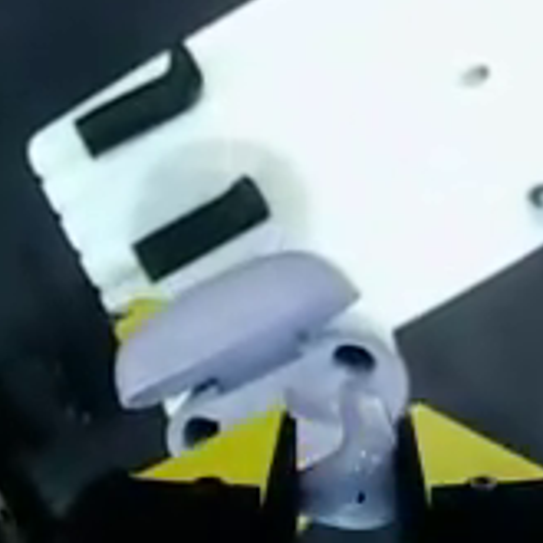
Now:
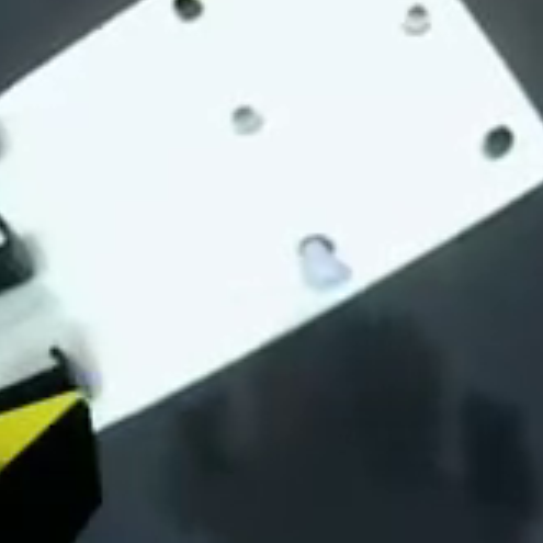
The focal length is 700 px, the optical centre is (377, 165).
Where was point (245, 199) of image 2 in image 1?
[478, 149]
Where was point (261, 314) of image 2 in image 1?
[495, 251]
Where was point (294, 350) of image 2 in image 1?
[520, 279]
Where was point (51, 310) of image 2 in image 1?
[280, 259]
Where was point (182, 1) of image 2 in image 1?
out of view
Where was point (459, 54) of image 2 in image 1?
out of view
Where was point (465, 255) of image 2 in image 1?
out of view
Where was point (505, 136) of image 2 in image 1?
out of view
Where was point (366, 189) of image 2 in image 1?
out of view
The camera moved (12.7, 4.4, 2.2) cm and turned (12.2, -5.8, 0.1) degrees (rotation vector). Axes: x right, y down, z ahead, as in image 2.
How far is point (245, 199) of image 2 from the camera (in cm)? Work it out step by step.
Same point in image 1: (478, 149)
Lens distortion: small
Without the rotation = (478, 149) rotated by (-12.2, 5.8, -0.1) degrees = (555, 301)
Shift in x = 555 − 245 = 310 px
Pixels from centre = 555 − 377 = 178 px
Depth = (focal length × move right − pixels from centre × move ahead) / shift = (700 × 12.7 − 178 × 2.2) / 310 = (8890 − 391.6) / 310 = 8498.4 / 310 = 27.4 cm
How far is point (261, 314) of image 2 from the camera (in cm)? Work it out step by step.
Same point in image 1: (495, 251)
Lens distortion: small
Without the rotation = (495, 251) rotated by (-12.2, 5.8, -0.1) degrees = (578, 413)
Shift in x = 578 − 261 = 317 px
Pixels from centre = 578 − 377 = 201 px
Depth = (focal length × move right − pixels from centre × move ahead) / shift = (700 × 12.7 − 201 × 2.2) / 317 = (8890 − 442.2) / 317 = 8447.8 / 317 = 26.6 cm
